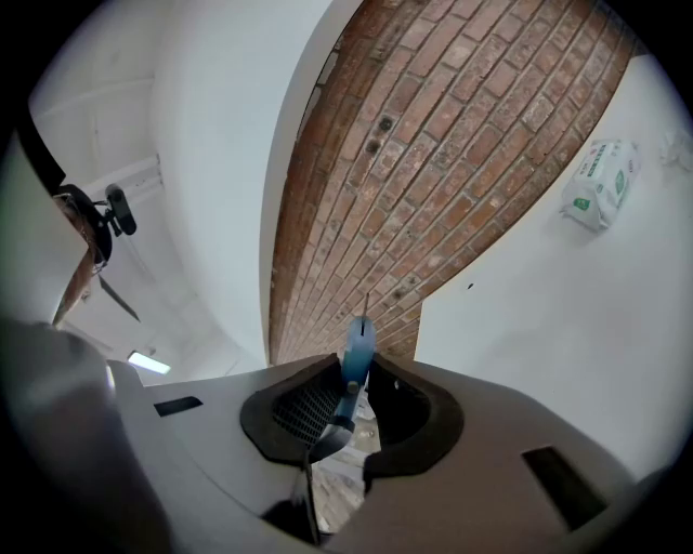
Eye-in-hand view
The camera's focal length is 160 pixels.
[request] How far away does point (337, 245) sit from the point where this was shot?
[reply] Roughly 24.1 in.
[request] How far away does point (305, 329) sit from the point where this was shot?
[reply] Roughly 46.8 in.
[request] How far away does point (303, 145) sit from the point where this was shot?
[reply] Roughly 17.0 in.
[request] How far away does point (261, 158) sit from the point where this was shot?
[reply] Roughly 14.5 in.
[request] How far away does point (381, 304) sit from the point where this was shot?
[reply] Roughly 27.3 in.
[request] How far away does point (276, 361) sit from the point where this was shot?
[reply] Roughly 111.0 in.
